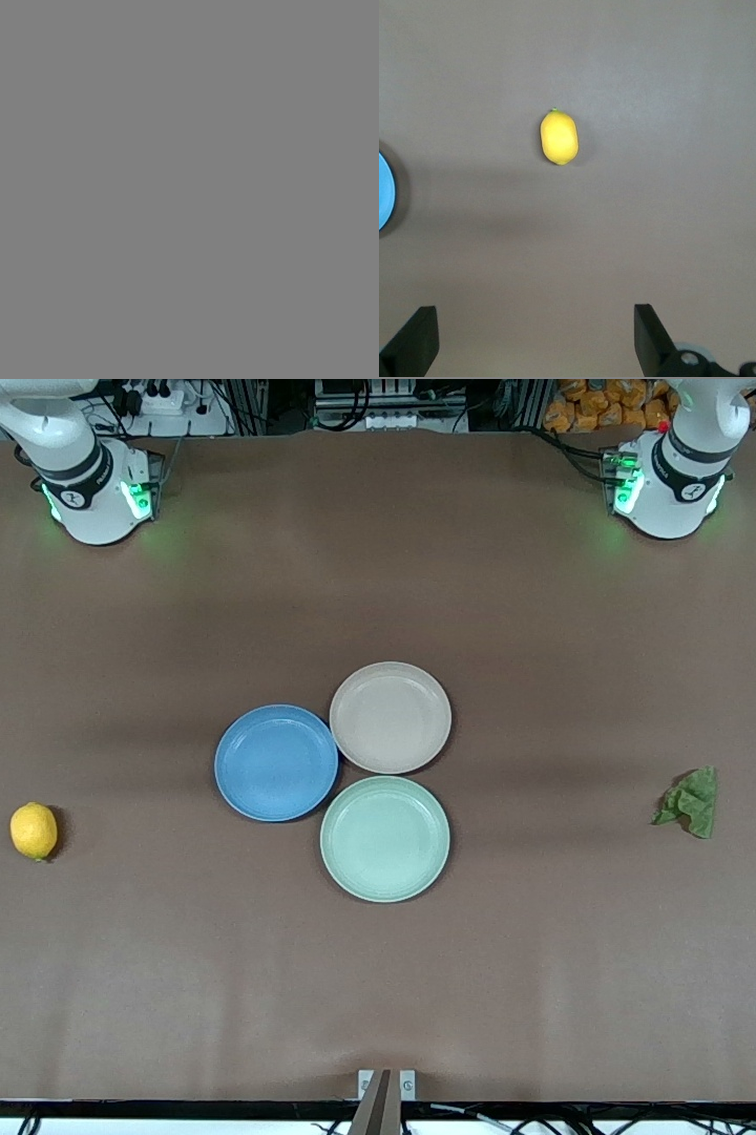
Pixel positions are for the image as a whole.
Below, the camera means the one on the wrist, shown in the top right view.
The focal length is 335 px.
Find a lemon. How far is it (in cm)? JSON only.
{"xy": [558, 137], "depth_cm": 52.9}
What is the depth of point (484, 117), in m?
0.572
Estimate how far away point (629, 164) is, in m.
0.586
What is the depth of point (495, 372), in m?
0.659
